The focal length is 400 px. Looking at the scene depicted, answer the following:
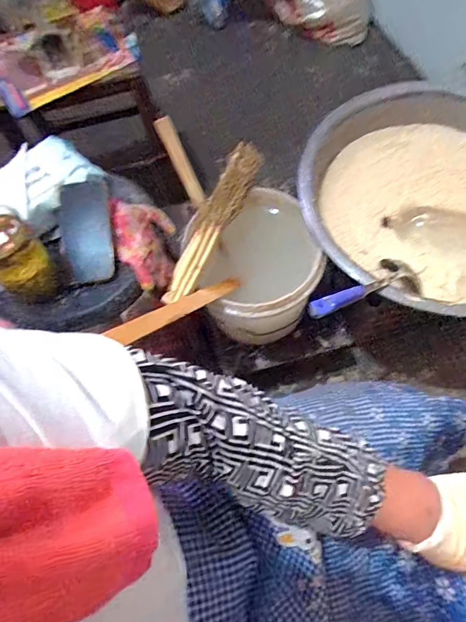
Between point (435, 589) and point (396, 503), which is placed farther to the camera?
point (435, 589)

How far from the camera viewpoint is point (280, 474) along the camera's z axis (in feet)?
1.059

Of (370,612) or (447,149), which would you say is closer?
(370,612)

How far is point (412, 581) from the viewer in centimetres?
51.7

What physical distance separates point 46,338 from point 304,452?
207mm

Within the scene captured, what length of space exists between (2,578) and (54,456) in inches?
1.87

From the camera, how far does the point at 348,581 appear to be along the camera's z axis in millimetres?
443

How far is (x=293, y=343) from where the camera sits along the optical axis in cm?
88.6

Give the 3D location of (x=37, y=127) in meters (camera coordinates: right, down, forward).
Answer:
(-0.516, -0.486, 1.101)

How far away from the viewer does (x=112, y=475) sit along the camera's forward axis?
21.1 centimetres

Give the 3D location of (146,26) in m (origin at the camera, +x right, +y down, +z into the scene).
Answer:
(-0.309, -1.028, 1.463)

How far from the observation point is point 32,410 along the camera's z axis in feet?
0.701

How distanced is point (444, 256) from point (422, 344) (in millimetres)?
300

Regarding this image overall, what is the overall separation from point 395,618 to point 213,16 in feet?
6.561

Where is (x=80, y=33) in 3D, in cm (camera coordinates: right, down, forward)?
(-34.3, -63.0, 92.9)

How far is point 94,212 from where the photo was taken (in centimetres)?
67.4

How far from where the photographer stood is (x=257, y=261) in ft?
2.763

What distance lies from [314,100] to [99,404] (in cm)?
166.2

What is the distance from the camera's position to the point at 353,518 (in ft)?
1.112

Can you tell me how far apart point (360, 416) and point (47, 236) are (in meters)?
0.550

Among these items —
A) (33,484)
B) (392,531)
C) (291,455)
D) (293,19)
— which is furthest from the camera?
(293,19)

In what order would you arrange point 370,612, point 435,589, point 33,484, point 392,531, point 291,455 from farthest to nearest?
point 435,589, point 370,612, point 392,531, point 291,455, point 33,484

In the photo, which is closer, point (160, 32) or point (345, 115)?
point (345, 115)
